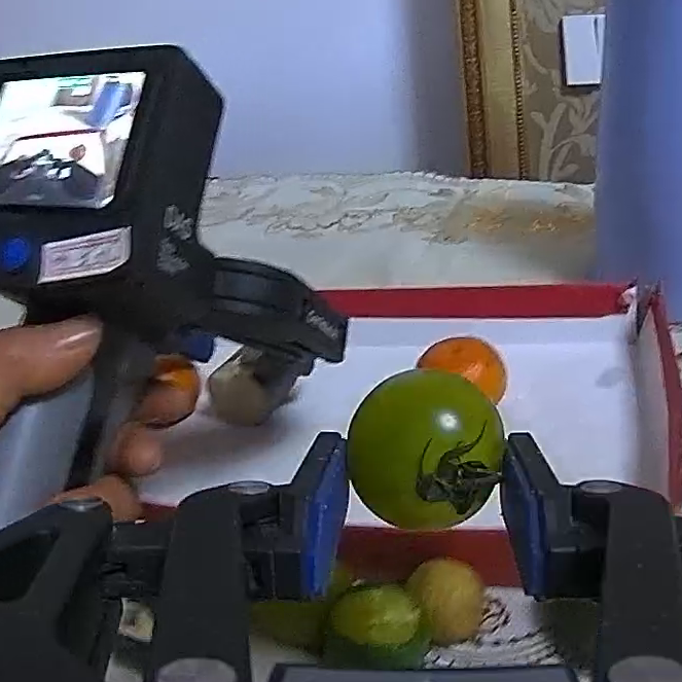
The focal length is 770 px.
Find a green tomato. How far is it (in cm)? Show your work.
Position in the image: (426, 447)
Endpoints: (408, 529), (440, 368)
Size in pixels = √((440 - 408)² + (529 - 368)²) = 164 px
Actual size ≈ 3.0 cm
Depth = focal length · actual size / size in pixels = 770 · 3.0 / 164 = 14.1 cm
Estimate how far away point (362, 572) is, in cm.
26.2
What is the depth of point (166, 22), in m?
1.059
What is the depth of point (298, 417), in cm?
38.2
